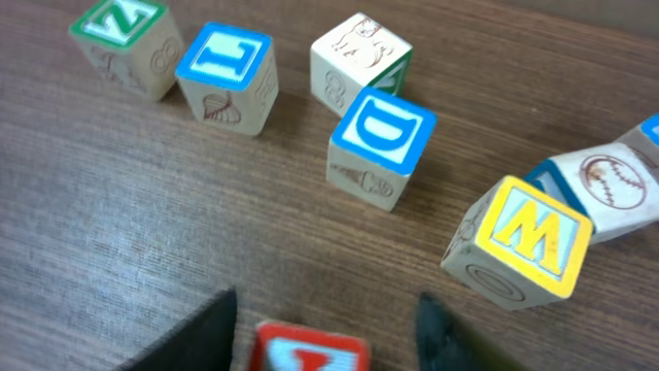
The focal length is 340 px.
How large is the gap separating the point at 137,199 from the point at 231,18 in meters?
0.115

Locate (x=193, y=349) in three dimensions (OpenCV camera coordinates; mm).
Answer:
(-26, 32, 64)

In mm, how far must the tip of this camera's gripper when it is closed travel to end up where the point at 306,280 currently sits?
29

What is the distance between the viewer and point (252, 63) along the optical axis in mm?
130

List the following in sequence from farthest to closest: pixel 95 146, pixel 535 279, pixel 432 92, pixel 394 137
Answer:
pixel 432 92 > pixel 95 146 > pixel 394 137 > pixel 535 279

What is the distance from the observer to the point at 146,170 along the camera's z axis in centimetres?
14.1

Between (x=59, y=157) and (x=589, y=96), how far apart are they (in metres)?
0.254

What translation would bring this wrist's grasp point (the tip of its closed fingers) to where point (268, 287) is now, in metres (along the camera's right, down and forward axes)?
(-0.021, 0.002, 0.027)

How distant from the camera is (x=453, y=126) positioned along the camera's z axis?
0.158 meters

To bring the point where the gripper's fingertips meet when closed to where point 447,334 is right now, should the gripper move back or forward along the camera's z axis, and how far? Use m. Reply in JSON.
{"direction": "back", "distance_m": 0.026}

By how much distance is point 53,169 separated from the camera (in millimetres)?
140

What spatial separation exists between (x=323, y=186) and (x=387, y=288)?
0.048 metres

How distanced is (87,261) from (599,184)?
0.183 metres

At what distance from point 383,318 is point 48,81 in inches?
7.41

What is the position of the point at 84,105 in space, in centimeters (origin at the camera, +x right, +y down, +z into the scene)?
(-11.3, -3.7, 15.5)

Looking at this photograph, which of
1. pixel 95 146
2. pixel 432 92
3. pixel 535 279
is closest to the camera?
pixel 535 279

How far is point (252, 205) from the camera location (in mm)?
136

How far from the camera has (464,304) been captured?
0.121 meters

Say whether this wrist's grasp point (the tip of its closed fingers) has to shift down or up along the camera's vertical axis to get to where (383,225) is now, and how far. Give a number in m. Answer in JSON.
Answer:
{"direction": "up", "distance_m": 0.019}

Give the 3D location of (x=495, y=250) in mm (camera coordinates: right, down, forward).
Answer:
(51, 20, 100)

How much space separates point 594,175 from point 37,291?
7.81 inches

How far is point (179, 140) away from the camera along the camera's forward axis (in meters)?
0.148

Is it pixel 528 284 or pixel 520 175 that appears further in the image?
pixel 520 175

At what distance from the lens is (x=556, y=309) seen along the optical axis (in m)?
0.122

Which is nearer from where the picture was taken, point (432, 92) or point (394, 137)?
point (394, 137)

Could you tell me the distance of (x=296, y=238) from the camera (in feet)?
0.427

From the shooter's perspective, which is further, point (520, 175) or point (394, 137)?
point (520, 175)
